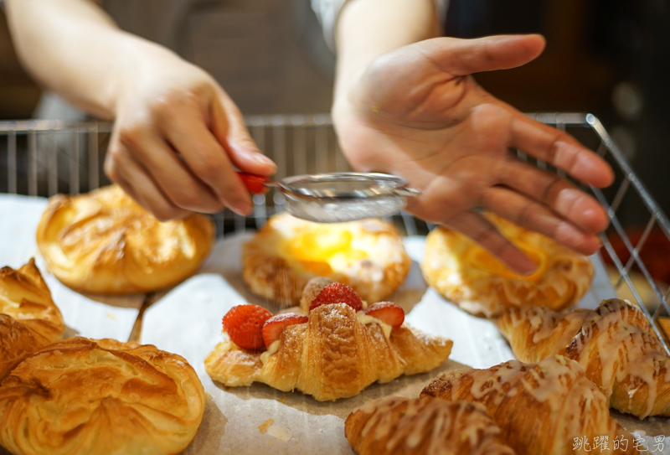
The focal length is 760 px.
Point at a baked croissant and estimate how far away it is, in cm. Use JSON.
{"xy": [330, 355], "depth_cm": 47.4}
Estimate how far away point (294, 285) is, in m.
0.570
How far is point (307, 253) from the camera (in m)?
0.625
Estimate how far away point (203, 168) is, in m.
0.510
